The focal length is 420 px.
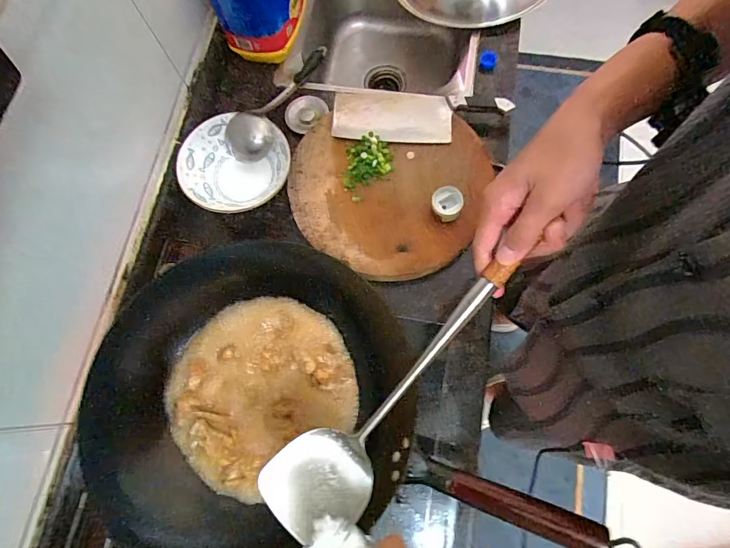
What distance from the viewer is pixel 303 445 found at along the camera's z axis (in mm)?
411

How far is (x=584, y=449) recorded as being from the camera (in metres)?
0.514

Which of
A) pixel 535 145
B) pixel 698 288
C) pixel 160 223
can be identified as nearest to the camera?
pixel 698 288

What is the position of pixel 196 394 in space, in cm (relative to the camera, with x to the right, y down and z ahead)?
(-23.0, 16.4, 57.8)

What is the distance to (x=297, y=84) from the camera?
0.843m

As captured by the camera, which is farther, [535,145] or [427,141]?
[427,141]

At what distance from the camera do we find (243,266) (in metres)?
0.768

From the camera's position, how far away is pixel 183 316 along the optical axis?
72.8 centimetres

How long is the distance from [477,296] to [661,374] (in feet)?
0.505

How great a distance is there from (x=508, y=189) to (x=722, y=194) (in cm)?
13.4

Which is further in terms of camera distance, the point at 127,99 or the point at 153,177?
the point at 153,177

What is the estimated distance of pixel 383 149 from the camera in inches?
28.99

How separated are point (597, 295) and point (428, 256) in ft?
1.051

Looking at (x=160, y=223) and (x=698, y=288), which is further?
(x=160, y=223)

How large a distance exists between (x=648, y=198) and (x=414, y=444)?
336mm

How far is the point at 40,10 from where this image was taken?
20.68 inches

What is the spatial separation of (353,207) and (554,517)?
0.508 m

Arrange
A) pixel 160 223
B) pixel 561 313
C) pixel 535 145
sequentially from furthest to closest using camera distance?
1. pixel 160 223
2. pixel 561 313
3. pixel 535 145

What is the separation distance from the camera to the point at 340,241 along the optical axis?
2.303ft

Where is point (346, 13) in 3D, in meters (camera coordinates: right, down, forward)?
(-0.047, -0.669, 1.088)

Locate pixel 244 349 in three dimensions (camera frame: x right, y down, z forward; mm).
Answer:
(-169, 107, 596)

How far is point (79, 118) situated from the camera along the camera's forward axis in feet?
2.038

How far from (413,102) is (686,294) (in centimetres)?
61.0
